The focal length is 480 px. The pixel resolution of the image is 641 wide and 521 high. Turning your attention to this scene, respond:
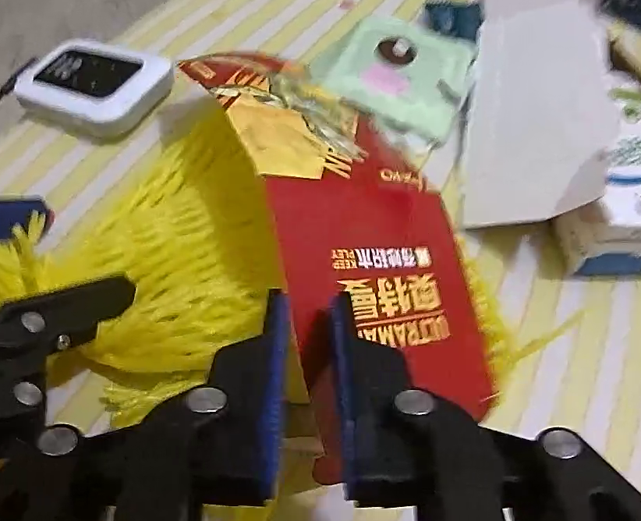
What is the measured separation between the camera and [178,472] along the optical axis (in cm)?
6.5

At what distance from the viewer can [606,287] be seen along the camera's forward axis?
0.638 feet

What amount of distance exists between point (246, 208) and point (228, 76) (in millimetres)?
61

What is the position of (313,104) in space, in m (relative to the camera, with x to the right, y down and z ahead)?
(-0.003, -0.066, 0.197)

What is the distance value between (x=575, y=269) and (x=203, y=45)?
24.6cm

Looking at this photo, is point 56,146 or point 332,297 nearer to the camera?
point 332,297

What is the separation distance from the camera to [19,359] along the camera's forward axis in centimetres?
11.0

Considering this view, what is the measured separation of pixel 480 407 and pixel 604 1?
1.809 ft

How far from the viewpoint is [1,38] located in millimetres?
1000

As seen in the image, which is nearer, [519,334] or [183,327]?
[183,327]

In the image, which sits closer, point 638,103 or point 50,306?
point 50,306

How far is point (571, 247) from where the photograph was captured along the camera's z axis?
0.192m

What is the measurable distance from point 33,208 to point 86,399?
83 mm

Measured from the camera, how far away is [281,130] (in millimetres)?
172

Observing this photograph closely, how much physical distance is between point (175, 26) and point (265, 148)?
0.609ft

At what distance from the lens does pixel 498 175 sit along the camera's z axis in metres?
0.207

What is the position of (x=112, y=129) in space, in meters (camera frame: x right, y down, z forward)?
(-0.104, -0.063, 0.217)

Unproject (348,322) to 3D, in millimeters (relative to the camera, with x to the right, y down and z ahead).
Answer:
(6, 14, 111)

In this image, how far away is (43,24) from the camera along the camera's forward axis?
1027mm

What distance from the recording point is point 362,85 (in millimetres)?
234

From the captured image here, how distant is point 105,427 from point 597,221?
0.670ft

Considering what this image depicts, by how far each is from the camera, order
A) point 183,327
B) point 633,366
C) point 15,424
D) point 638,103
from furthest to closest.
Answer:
point 638,103, point 633,366, point 183,327, point 15,424

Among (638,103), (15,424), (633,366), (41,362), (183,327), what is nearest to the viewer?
(15,424)
